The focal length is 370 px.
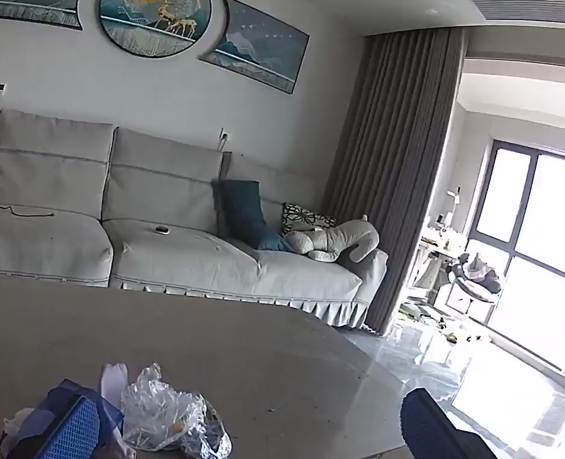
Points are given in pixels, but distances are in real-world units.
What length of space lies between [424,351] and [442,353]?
0.633 feet

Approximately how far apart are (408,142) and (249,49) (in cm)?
131.9

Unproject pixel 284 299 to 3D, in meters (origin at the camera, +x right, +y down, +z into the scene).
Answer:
(0.013, 0.372, 1.979)

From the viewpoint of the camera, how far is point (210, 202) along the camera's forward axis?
227.6cm

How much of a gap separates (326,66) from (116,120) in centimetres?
172.4

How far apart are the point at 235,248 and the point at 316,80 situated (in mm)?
1763

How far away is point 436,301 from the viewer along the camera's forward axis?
3632 mm

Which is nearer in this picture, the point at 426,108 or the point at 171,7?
the point at 171,7

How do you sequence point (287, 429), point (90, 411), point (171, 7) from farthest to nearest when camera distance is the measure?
1. point (171, 7)
2. point (287, 429)
3. point (90, 411)

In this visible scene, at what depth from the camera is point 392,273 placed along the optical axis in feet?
8.34

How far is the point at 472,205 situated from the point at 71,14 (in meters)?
4.10

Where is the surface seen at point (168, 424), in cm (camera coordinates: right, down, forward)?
(-14.6, 24.8, 41.5)

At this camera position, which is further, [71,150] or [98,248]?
[71,150]

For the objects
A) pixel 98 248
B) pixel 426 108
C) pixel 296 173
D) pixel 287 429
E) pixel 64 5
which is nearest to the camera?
pixel 287 429

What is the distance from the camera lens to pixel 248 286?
5.996 ft

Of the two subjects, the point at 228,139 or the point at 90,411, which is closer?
the point at 90,411

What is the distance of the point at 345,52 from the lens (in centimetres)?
296.4

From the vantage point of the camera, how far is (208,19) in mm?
2270

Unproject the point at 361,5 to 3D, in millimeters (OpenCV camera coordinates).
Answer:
(641, -1777, 2503)

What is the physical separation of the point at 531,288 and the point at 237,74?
3471mm

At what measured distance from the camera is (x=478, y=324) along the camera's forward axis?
3.38m

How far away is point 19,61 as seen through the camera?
1691mm

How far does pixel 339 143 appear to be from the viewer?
3.14m
